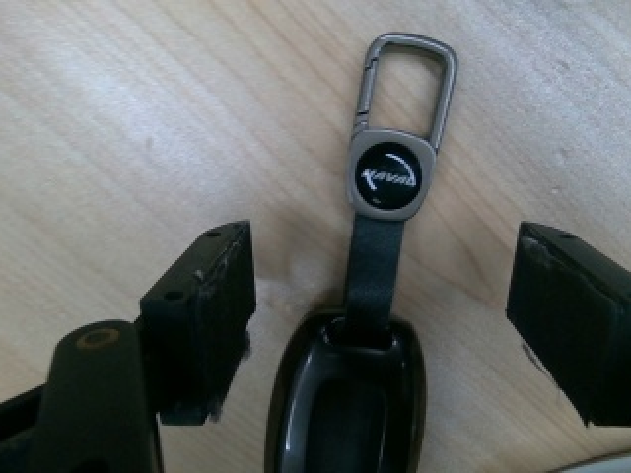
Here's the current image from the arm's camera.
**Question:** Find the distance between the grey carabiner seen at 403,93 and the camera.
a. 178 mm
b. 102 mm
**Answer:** b. 102 mm

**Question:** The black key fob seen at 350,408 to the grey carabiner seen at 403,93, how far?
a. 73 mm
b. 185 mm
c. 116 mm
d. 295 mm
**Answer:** a. 73 mm

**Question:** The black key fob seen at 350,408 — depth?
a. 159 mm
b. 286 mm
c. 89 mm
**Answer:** c. 89 mm

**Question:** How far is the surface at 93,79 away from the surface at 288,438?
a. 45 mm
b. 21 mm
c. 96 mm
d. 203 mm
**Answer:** c. 96 mm

